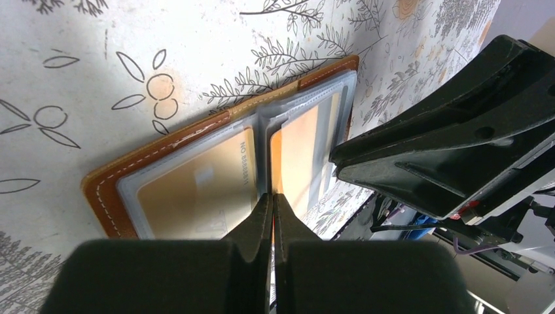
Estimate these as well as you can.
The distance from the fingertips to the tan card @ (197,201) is 45 mm.
